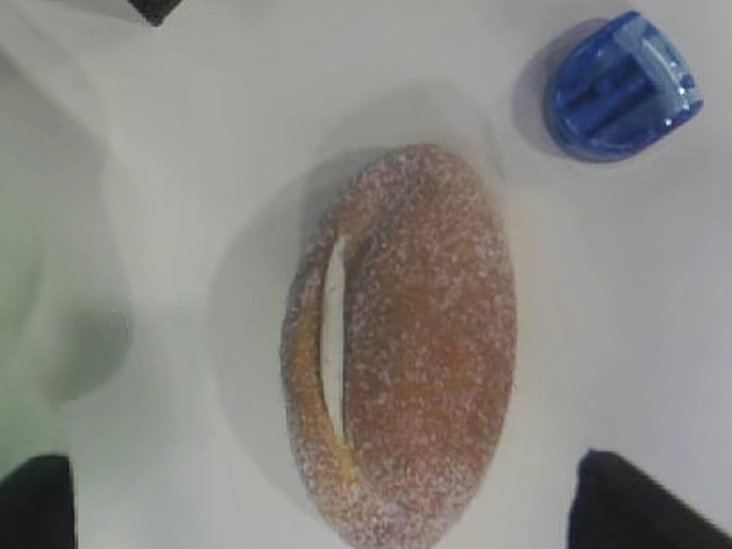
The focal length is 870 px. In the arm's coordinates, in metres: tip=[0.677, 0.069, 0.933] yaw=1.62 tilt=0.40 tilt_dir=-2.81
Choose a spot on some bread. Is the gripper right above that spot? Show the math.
Bread: at (395, 455)
Spot straight below the gripper: (362, 418)
Offset right in the picture ≈ 0.008 m
Offset up in the picture ≈ -0.009 m
Picture right, in the arm's axes = (cos(yaw), sin(yaw)) = (cos(1.62), sin(1.62)) = (-0.049, 0.999)
Picture up, in the arm's axes = (-sin(yaw), cos(yaw)) = (-0.999, -0.049)
Move = offset right × picture right + offset up × picture up = 0.008 × (-0.049, 0.999) + (-0.009) × (-0.999, -0.049) = (0.009, 0.008) m
New position = tip + move = (0.677, 0.069) + (0.009, 0.008) = (0.686, 0.077) m
Length of the move = √(0.009² + 0.008²) = 0.012 m
Lined up (within 0.02 m)? 0.012 < 0.02, so yes
